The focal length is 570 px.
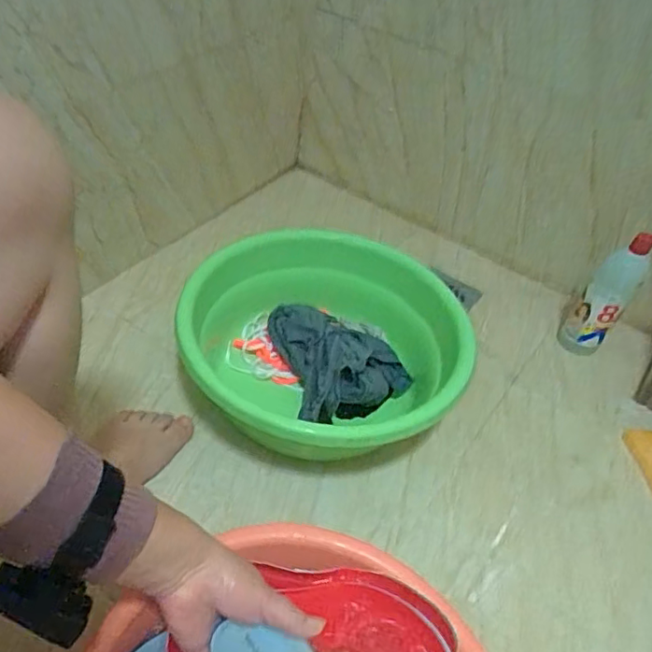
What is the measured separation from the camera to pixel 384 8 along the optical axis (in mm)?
985

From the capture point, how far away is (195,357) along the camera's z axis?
64.6 cm

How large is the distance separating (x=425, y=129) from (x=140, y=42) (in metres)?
0.516

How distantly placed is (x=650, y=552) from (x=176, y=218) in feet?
2.704

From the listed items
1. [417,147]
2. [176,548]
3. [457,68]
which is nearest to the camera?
[176,548]

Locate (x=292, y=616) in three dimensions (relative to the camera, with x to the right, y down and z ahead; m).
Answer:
(-0.026, 0.225, 0.422)

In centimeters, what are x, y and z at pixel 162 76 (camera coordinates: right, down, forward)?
(-23.5, -35.0, 83.2)

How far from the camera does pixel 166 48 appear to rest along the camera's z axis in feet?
2.694

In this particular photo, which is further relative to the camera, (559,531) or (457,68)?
(457,68)

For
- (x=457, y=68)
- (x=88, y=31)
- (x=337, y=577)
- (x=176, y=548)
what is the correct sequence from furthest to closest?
(x=457, y=68) > (x=88, y=31) > (x=337, y=577) > (x=176, y=548)

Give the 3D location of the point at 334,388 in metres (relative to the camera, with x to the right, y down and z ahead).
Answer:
(0.009, 0.083, 0.752)

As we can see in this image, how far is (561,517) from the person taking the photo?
28.15 inches

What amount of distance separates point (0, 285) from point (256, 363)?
50.8 centimetres

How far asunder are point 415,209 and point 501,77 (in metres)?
0.277

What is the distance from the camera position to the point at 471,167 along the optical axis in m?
1.065

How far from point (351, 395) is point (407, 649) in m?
0.328

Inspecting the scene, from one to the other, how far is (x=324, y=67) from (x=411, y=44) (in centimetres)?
19.1

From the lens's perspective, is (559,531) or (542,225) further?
(542,225)

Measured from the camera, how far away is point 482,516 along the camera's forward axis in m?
0.699

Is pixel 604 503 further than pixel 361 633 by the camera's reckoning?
Yes

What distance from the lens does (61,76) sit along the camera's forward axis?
0.677 metres

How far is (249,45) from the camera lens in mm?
980

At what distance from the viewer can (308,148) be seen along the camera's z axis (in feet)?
3.939
